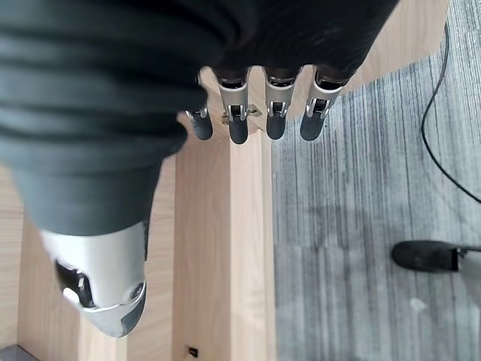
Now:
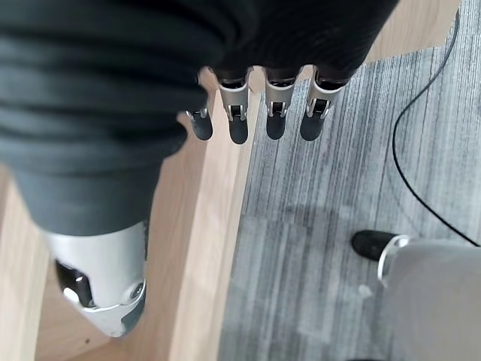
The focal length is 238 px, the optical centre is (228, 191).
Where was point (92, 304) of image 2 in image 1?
on the gripper
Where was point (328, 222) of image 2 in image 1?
[363, 239]
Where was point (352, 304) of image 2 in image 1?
[407, 319]
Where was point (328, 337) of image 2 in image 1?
[388, 357]
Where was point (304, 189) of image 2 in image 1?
[331, 211]
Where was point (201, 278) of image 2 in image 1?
[247, 315]
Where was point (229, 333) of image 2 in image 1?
out of view
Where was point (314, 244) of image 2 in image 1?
[354, 263]
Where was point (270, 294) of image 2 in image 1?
[320, 321]
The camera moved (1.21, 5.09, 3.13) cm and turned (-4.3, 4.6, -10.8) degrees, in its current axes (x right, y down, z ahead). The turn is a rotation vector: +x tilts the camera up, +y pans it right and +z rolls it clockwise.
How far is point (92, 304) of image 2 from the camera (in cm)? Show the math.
In image 1: it moves with the camera, so can't triangulate
Depth ~ 6.3 cm
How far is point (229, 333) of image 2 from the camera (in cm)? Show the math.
In image 1: out of view, so can't triangulate
Depth ~ 65.4 cm
